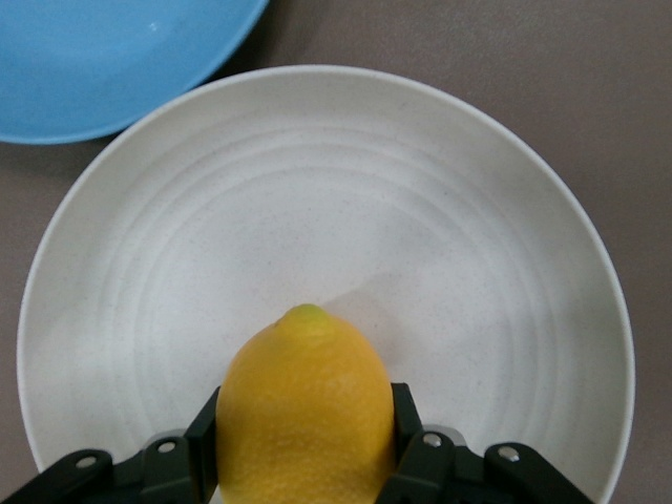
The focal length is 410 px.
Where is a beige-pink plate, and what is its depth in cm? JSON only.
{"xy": [504, 264], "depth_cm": 15.4}
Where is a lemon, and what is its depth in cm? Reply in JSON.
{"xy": [305, 410], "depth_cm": 11.6}
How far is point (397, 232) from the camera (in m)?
0.162
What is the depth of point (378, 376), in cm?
13.2
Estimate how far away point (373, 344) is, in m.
0.169
